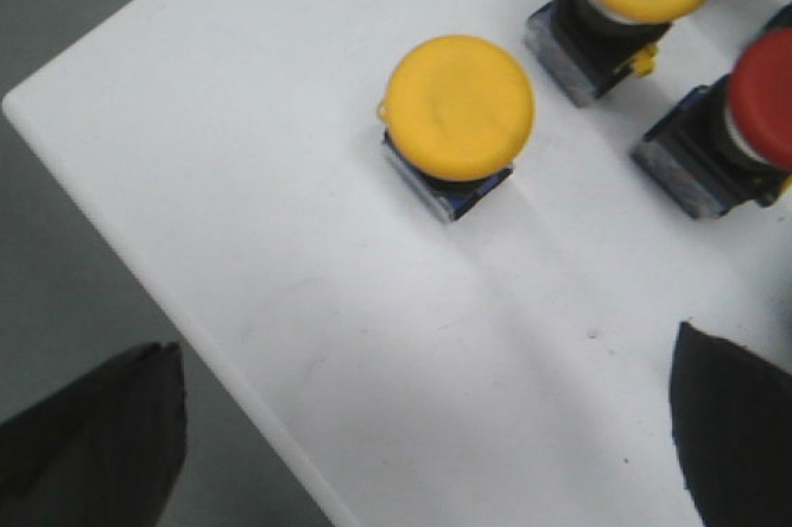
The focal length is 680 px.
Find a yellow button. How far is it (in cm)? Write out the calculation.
Position in the image: (459, 105)
Edges: (391, 81), (528, 136)
Apparent span = √((528 − 391)² + (136 − 81)²) = 148 px
Actual span ≈ 3.7 cm
Distance = focal length × actual span ÷ apparent span = 680 × 3.7 ÷ 148 = 17.0 cm
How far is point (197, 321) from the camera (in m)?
0.233
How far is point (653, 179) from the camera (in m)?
0.245
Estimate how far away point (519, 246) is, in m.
0.240
